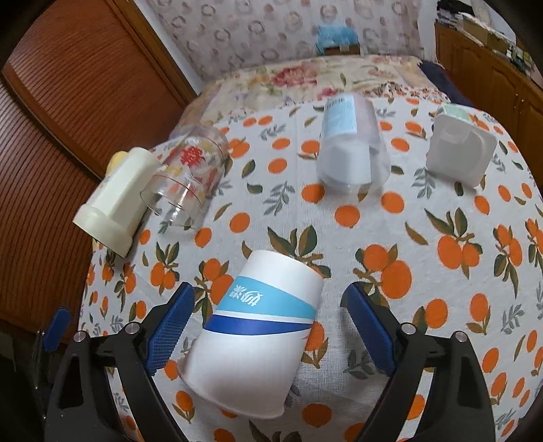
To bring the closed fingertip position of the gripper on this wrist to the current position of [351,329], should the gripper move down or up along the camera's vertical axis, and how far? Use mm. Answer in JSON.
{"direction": "down", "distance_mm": 32}

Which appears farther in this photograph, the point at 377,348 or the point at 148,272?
the point at 148,272

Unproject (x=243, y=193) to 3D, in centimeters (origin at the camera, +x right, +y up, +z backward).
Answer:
(-2.7, 3.7, -21.1)

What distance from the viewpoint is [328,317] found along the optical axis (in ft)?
0.44

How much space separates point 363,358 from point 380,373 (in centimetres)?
1.9

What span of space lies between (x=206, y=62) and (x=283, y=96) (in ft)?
4.86

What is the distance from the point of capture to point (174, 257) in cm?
20.5

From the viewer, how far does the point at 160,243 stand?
223 millimetres

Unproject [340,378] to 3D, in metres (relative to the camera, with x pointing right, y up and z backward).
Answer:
(0.048, -0.101, -0.110)

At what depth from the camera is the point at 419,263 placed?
125mm

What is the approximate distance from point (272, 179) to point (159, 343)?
17.6 cm

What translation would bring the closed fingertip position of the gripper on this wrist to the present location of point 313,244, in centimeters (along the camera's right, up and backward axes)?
(3.3, 2.5, -3.3)

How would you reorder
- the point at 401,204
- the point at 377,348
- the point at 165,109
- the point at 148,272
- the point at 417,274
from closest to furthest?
the point at 377,348 < the point at 417,274 < the point at 401,204 < the point at 148,272 < the point at 165,109

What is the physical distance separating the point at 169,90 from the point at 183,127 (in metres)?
0.43

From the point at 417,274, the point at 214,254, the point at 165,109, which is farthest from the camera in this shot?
the point at 165,109

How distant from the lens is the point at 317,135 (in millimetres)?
216

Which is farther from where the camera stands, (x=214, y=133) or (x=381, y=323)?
(x=214, y=133)

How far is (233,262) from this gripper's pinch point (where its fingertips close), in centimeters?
6.0

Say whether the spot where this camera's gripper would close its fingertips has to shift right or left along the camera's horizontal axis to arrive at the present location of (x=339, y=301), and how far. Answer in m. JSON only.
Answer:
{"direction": "right", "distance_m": 0.048}

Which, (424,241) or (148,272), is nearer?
(424,241)

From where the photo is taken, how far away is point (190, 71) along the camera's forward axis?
5.218 feet

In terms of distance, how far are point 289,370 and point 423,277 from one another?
0.11m

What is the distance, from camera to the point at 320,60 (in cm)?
90.0

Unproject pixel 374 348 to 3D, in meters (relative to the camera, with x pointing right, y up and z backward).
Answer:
(0.046, -0.052, -0.072)

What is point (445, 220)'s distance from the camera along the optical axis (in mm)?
128

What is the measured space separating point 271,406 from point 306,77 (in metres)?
1.15

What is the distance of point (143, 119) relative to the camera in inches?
31.85
